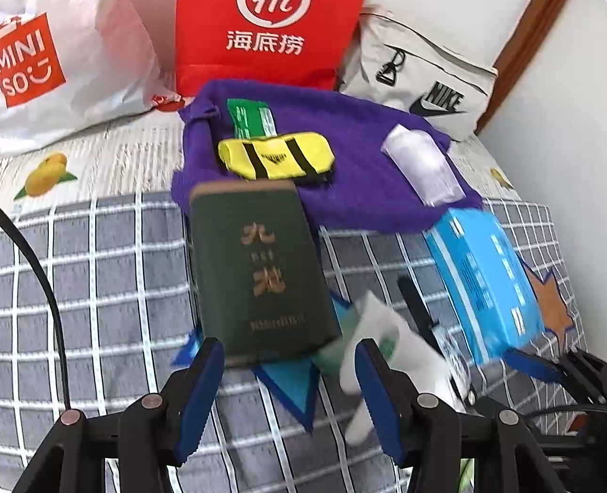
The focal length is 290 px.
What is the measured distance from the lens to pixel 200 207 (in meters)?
0.182

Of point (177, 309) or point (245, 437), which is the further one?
point (177, 309)

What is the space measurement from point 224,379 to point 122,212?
6.35 inches

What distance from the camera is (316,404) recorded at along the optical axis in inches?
7.49

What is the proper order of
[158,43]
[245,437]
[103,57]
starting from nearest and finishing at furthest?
[245,437] < [103,57] < [158,43]

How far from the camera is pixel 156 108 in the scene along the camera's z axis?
0.317m

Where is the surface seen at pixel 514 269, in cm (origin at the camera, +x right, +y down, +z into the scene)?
(22.4, 1.9, 24.8)

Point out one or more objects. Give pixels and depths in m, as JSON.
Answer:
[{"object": "yellow striped sock", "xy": [277, 160], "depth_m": 0.279}, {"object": "dark green book", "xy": [257, 268], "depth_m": 0.168}, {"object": "blue tissue pack", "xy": [483, 273], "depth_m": 0.238}, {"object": "grey checked bedcover", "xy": [57, 281], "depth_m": 0.173}, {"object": "purple cloth", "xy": [342, 165], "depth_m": 0.330}, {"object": "green packet", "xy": [248, 118], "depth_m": 0.329}]

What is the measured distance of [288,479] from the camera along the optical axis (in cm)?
15.4

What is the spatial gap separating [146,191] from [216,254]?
0.394 ft

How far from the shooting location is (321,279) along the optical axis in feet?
0.587

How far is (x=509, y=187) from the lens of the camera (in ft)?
1.608

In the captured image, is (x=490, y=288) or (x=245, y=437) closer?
(x=245, y=437)

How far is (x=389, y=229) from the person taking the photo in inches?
11.64

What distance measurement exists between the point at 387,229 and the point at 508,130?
24.72 inches

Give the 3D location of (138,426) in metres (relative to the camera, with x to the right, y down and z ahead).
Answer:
(-0.043, 0.046, 0.056)

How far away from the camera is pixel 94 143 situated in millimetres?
263

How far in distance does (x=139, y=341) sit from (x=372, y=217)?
22.9 cm
